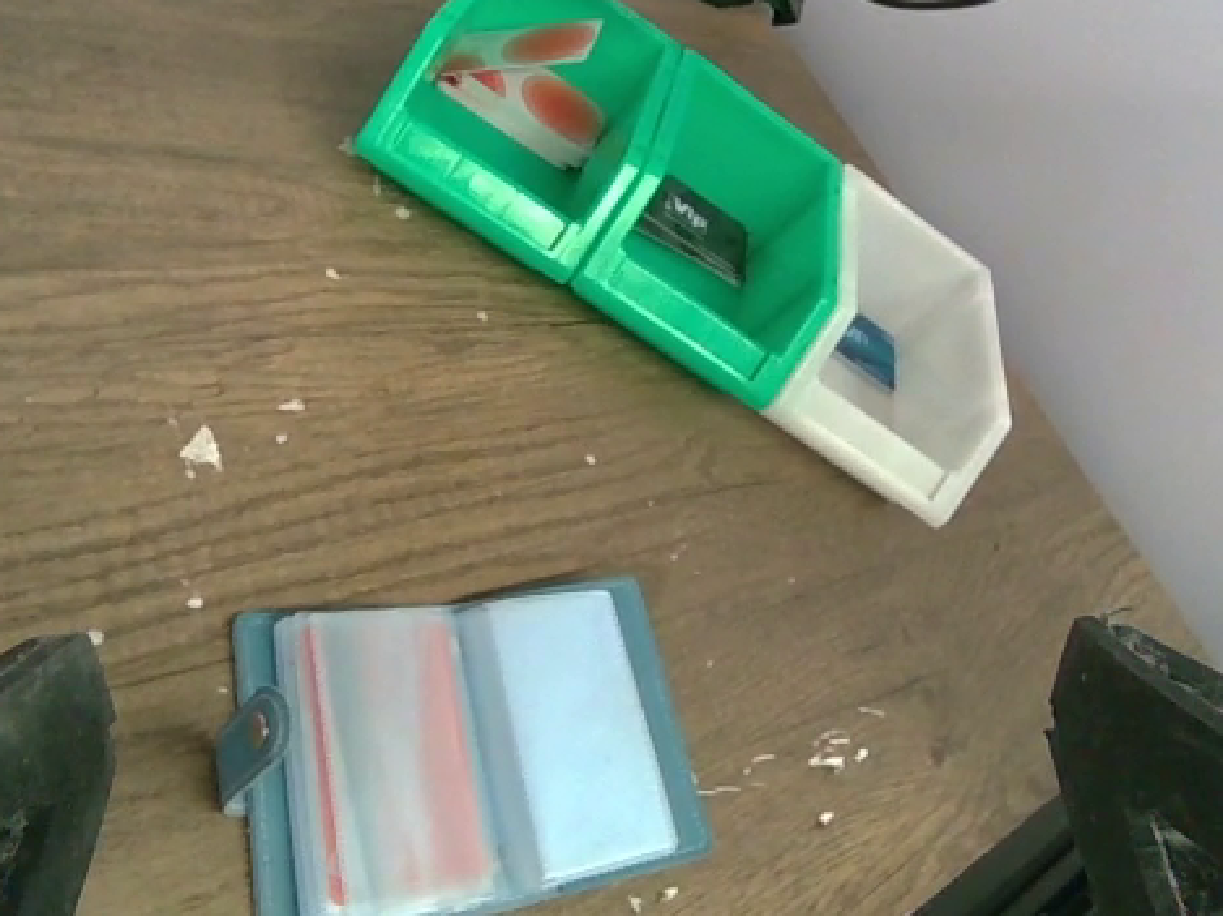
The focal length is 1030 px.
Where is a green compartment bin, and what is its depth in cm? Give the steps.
Pixel: (541, 212)
Edges: (425, 34), (636, 174)
Size in the image = √((636 - 425)² + (174 - 34)²) = 253 px
Real size ≈ 12.0 cm
Depth = focal length × real size / size in the image = 1030 × 12.0 / 253 = 48.9 cm
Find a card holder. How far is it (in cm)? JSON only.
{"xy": [470, 760], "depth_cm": 34.3}
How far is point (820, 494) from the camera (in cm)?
55.0
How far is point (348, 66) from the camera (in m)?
0.550
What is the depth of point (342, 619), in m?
0.347
